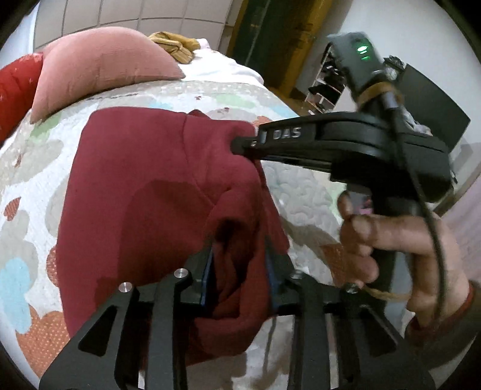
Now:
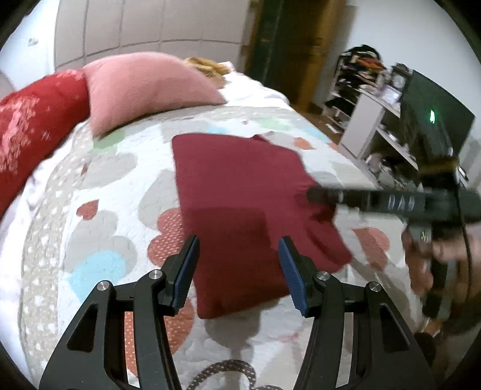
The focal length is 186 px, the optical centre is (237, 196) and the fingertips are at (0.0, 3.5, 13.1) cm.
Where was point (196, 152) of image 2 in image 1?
[112, 131]
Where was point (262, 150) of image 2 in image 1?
[197, 125]
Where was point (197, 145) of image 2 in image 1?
[116, 121]
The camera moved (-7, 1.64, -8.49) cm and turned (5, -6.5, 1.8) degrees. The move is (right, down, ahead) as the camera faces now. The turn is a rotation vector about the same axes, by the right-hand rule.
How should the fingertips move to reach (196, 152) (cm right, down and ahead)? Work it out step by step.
Match in image 1: (112, 131)
Lens distortion: too large to triangulate
Depth by eye ≈ 25.6 cm
Right of the camera ≈ -5.9 cm
Down from the camera ≈ -6.2 cm
From the fingertips = (right, down, depth) - fingertips = (-5.9, -6.2, 25.6) - (0.0, 3.5, 13.1) = (-5.9, -9.7, 12.5) cm
Between the fingers? no
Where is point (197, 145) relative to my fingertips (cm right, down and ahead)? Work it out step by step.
Match in image 1: (116, 121)
Lens distortion: too large to triangulate
Depth by eye ≈ 26.4 cm
Right of the camera ≈ -6.0 cm
Down from the camera ≈ -7.6 cm
From the fingertips = (right, down, depth) - fingertips = (-6.0, -7.6, 26.4) - (0.0, 3.5, 13.1) = (-6.0, -11.1, 13.3) cm
Between the fingers? no
